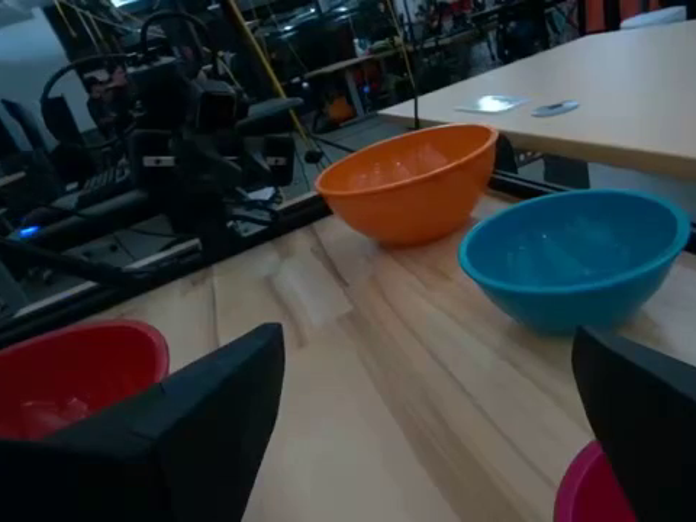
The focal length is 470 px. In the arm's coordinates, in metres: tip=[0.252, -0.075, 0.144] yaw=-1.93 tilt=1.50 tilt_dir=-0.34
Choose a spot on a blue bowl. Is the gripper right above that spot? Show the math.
Blue bowl: at (569, 258)
Going straight down, the gripper lands: below the image
Gap right in the image ~ 0.106 m
Gap up in the image ~ 0.250 m
Image right, in the arm's axes = (cos(yaw), sin(yaw)) = (cos(-1.93), sin(-1.93)) = (-0.352, -0.936)
Image up, in the arm's axes = (-sin(yaw), cos(yaw)) = (0.936, -0.352)
Move = gap right * image right + gap up * image up = 0.106 * (-0.352, -0.936) + 0.250 * (0.936, -0.352) = (0.197, -0.187) m
New position = tip + move = (0.252, -0.075) + (0.197, -0.187) = (0.449, -0.262) m
Distance to move = sqrt(0.197**2 + (-0.187)**2) = 0.272 m
Lined up (within 0.02 m)? 0.272 >= 0.02, so no
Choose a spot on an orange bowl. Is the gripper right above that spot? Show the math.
Orange bowl: at (403, 187)
Going straight down, the gripper lands: below the image
Gap right in the image ~ -0.008 m
Gap up in the image ~ 0.368 m
Image right, in the arm's axes = (cos(yaw), sin(yaw)) = (cos(-1.93), sin(-1.93)) = (-0.352, -0.936)
Image up, in the arm's axes = (-sin(yaw), cos(yaw)) = (0.936, -0.352)
Move = gap right * image right + gap up * image up = -0.008 * (-0.352, -0.936) + 0.368 * (0.936, -0.352) = (0.347, -0.122) m
New position = tip + move = (0.252, -0.075) + (0.347, -0.122) = (0.599, -0.197) m
Distance to move = sqrt(0.347**2 + (-0.122)**2) = 0.368 m
Lined up (within 0.02 m)? 0.368 >= 0.02, so no
